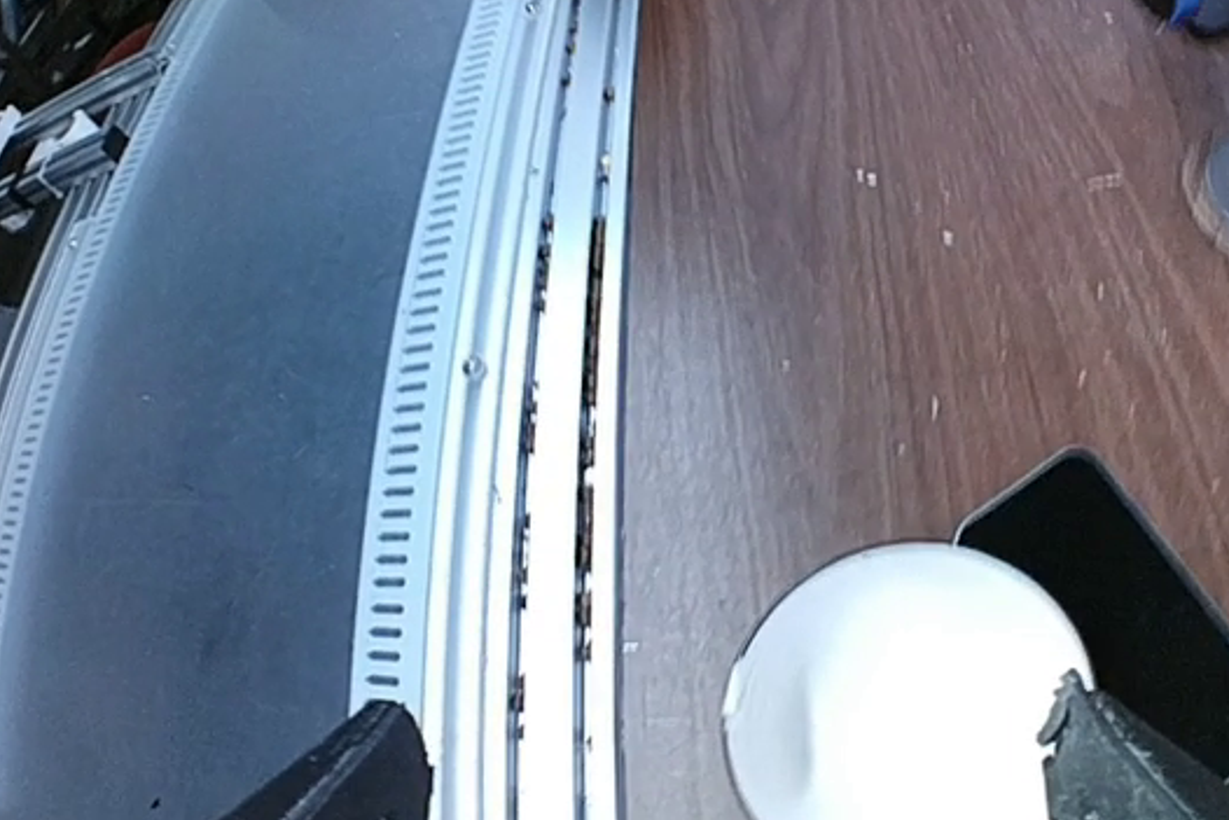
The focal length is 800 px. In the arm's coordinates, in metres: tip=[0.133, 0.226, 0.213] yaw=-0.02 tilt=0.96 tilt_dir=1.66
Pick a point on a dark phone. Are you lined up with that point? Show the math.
Dark phone: pixel (1134, 603)
Going straight down, the gripper lands at: (814, 752)
Error right in the image ≈ 0.122 m
Error up in the image ≈ 0.043 m
Image right, in the arm's axes = (cos(yaw), sin(yaw)) = (cos(-0.02), sin(-0.02)) = (1.000, -0.020)
Image up, in the arm's axes = (-sin(yaw), cos(yaw)) = (0.020, 1.000)
Move = error right × image right + error up × image up = 0.122 × (1.000, -0.020) + 0.043 × (0.020, 1.000) = (0.123, 0.041) m
Target = tip + move = (0.133, 0.226) + (0.123, 0.041) = (0.256, 0.267) m
Distance to move = √(0.123² + 0.041²) = 0.130 m
Lined up (within 0.02 m)? 0.130 ≥ 0.02, so no
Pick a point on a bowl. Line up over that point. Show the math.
Bowl: pixel (900, 709)
Going straight down, the gripper lands at: (814, 752)
Error right in the image ≈ 0.027 m
Error up in the image ≈ 0.013 m
Image right, in the arm's axes = (cos(yaw), sin(yaw)) = (cos(-0.02), sin(-0.02)) = (1.000, -0.020)
Image up, in the arm's axes = (-sin(yaw), cos(yaw)) = (0.020, 1.000)
Move = error right × image right + error up × image up = 0.027 × (1.000, -0.020) + 0.013 × (0.020, 1.000) = (0.027, 0.012) m
Target = tip + move = (0.133, 0.226) + (0.027, 0.012) = (0.160, 0.238) m
Distance to move = √(0.027² + 0.012²) = 0.030 m
Already lined up (within 0.02 m)? 0.030 ≥ 0.02, so no
